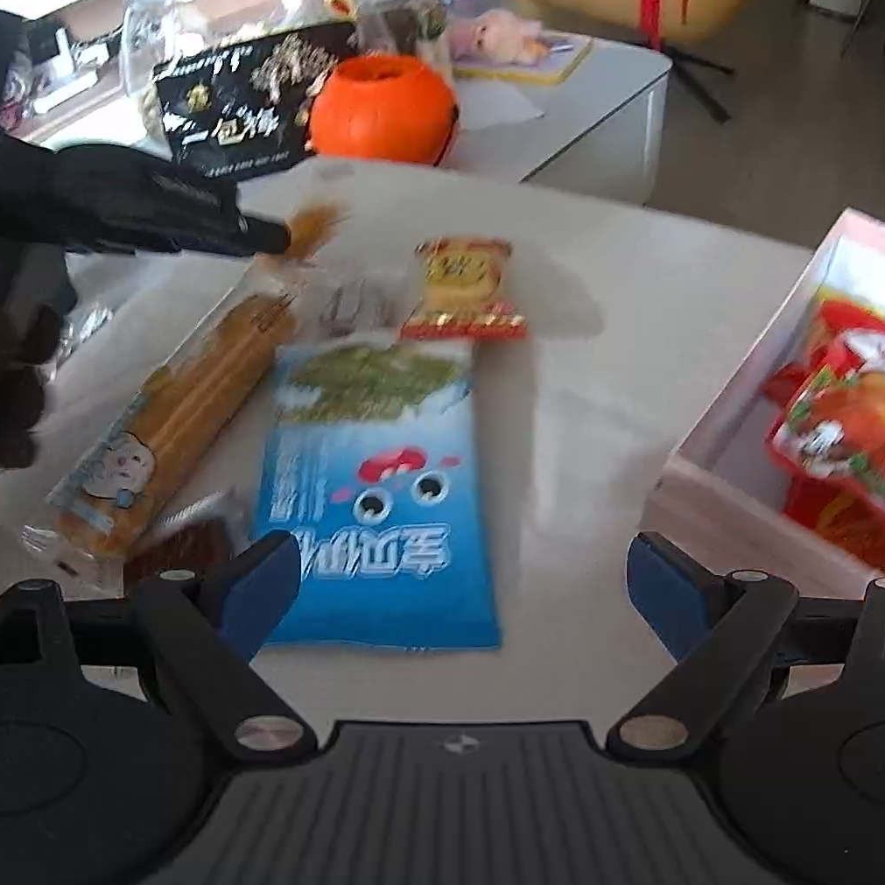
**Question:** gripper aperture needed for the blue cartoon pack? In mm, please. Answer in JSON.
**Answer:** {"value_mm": 85}

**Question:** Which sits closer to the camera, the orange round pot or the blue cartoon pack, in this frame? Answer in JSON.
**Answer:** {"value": "blue cartoon pack"}

